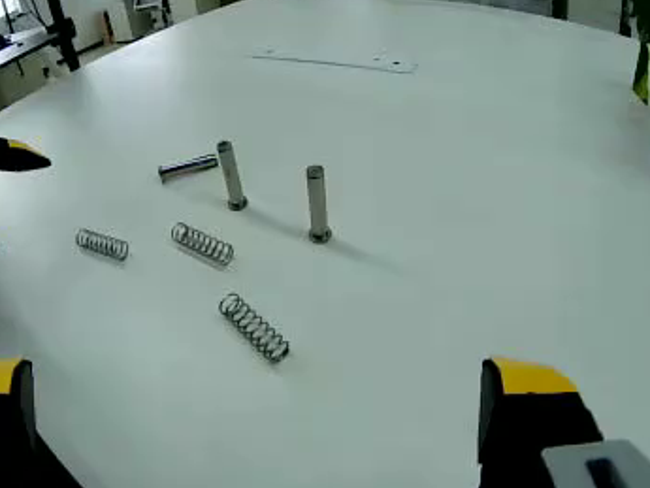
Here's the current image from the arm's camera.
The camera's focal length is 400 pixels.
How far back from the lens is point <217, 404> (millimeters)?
About 197 millimeters

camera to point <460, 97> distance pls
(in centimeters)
About 45.0 centimeters

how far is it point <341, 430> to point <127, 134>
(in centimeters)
About 42.6 centimeters

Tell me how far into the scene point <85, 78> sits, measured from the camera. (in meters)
About 0.661 meters

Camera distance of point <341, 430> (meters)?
About 0.186 meters

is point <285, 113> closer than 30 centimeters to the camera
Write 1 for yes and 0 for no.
0

